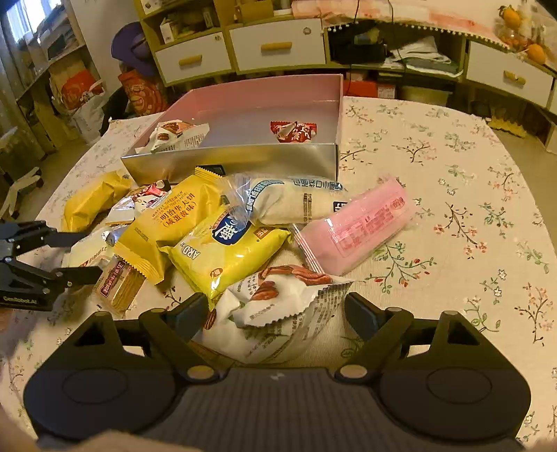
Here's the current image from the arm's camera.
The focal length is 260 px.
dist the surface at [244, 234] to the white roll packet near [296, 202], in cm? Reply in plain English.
As the crow flies, the surface at [244, 234] to the white roll packet near [296, 202] is 4 cm.
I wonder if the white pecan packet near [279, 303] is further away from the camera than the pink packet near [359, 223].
Nope
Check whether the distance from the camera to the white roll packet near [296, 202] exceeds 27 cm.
Nope
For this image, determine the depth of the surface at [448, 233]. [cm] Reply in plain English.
The surface at [448, 233] sits 18 cm from the camera.
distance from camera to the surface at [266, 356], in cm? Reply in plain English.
The surface at [266, 356] has a depth from the camera of 13 cm.
